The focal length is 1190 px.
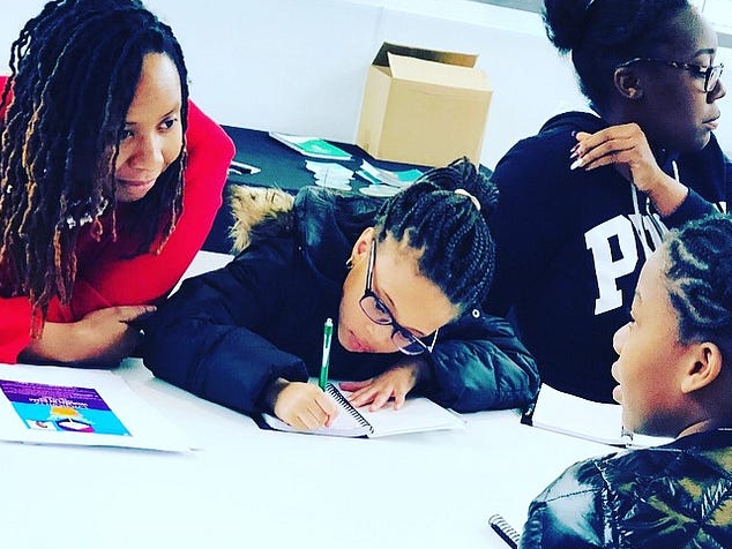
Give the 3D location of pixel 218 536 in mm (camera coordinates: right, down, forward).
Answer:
(-168, 300, 1363)

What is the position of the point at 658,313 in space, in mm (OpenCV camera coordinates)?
(310, 41, 1274)

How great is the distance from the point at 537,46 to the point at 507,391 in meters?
1.96

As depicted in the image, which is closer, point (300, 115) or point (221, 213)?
point (221, 213)

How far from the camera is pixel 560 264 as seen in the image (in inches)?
89.5

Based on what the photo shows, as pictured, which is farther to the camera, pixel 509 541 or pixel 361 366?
pixel 361 366

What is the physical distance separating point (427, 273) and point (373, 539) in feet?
1.55

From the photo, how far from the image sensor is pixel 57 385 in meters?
1.66

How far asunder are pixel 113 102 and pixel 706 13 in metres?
2.89

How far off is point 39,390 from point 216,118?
1.88m

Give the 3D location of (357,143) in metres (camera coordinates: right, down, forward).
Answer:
(-0.03, -0.39, 3.55)

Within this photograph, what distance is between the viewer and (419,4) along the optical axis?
3.66 m

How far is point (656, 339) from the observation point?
4.17ft

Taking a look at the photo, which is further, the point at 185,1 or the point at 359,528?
the point at 185,1

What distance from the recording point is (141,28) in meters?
1.73

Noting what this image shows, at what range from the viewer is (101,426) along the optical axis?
156cm

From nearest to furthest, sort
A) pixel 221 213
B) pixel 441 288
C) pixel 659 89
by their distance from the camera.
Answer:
pixel 441 288
pixel 659 89
pixel 221 213

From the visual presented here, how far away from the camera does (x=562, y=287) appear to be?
2.27 metres

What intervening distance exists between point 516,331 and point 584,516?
1254 millimetres

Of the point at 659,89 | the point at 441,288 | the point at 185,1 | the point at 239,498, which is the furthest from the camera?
the point at 185,1

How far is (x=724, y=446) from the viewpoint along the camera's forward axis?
1.14 metres

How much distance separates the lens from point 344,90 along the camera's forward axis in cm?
352

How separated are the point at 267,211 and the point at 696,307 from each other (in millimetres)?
878
